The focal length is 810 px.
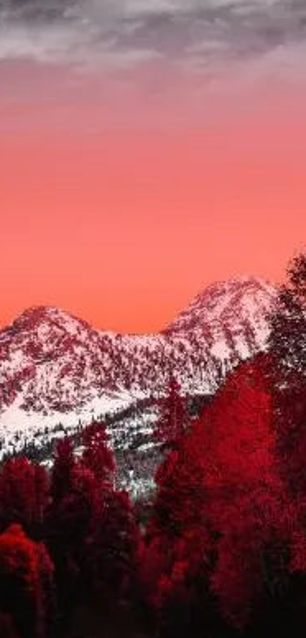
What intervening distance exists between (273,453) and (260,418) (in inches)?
131

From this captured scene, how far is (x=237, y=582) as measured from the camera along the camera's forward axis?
40.9 m

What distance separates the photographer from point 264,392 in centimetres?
3912

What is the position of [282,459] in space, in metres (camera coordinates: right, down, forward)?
(4.85, 5.31, 30.88)

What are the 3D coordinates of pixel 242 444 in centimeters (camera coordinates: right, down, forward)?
(411, 581, 3772)

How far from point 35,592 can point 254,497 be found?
3883 centimetres

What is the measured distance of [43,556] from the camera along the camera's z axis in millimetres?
78716

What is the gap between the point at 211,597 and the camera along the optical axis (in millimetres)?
50123

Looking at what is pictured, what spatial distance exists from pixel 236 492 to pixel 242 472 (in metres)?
1.82

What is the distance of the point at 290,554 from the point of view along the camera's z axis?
128ft

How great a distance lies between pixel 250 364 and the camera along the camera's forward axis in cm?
4331

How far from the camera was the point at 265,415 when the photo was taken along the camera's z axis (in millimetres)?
37380

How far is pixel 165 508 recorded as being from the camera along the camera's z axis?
75.8 m

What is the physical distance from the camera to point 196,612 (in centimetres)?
5204

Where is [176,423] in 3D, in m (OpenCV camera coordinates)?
(2.24, 9.97, 77.63)

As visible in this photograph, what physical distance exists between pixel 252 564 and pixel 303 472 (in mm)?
12983
